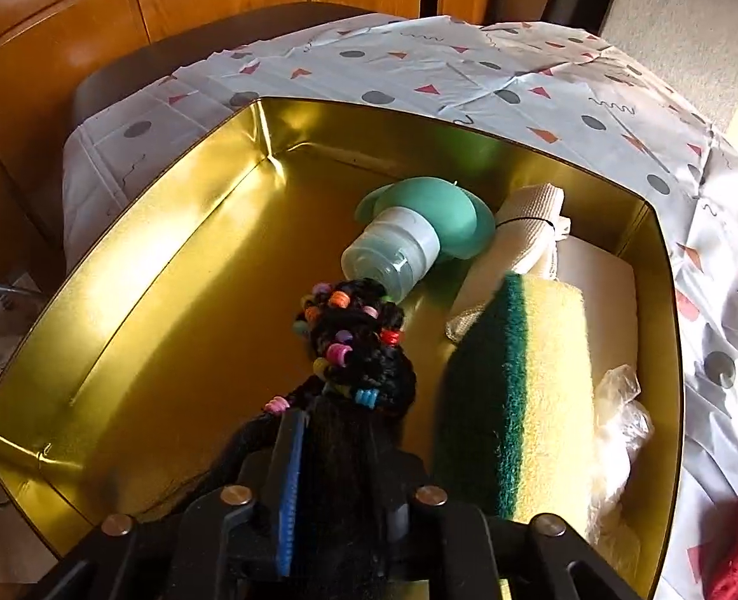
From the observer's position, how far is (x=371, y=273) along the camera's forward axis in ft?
0.576

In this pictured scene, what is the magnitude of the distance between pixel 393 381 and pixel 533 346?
4.6 cm

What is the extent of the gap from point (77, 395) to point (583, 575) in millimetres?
229

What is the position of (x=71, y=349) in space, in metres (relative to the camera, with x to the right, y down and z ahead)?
(-0.152, 0.024, 0.157)

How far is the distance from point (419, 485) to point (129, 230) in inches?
7.43

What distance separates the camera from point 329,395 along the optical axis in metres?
0.123

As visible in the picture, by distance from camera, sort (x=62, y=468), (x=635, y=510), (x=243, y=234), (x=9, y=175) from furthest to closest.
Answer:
(x=9, y=175) → (x=243, y=234) → (x=62, y=468) → (x=635, y=510)

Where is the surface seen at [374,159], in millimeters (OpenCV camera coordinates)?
(5, -97, 260)

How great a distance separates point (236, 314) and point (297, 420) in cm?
11.1

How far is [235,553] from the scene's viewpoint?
0.194 feet

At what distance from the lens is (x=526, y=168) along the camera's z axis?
0.712 feet

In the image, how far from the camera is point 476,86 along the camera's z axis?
0.363 meters

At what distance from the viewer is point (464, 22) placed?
21.41 inches

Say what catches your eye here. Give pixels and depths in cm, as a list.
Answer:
- black braided hairpiece (358, 351): 12.9 cm
- shiny gold tin (129, 281): 19.0 cm
- green-and-yellow sponge (524, 382): 10.4 cm
- teal-capped bottle (396, 249): 17.3 cm
- patterned cloth (460, 65): 40.2 cm

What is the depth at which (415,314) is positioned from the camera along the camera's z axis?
19.6 centimetres

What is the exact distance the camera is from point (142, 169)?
280 millimetres

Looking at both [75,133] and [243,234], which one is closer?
[243,234]

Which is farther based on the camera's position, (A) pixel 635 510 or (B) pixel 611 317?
(B) pixel 611 317
